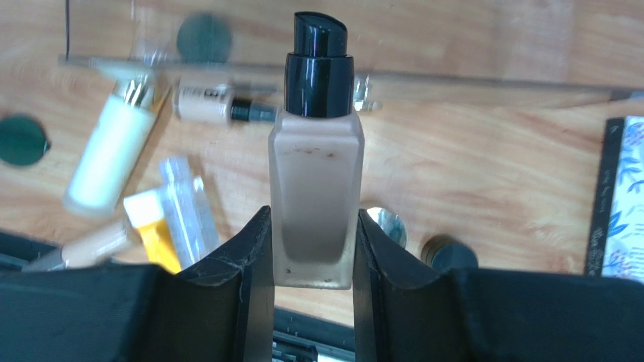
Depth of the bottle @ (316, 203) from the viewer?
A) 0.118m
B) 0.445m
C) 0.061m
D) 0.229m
A
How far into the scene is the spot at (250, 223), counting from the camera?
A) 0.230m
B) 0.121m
B
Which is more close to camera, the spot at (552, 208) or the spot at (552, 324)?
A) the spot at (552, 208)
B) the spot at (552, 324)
B
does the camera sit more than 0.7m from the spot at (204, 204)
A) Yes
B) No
B
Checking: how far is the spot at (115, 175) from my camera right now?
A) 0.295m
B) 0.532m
A
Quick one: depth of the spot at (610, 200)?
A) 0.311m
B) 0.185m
A
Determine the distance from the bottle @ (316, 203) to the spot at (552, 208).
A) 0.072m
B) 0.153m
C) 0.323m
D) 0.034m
C
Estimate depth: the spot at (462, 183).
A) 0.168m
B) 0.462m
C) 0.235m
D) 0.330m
D
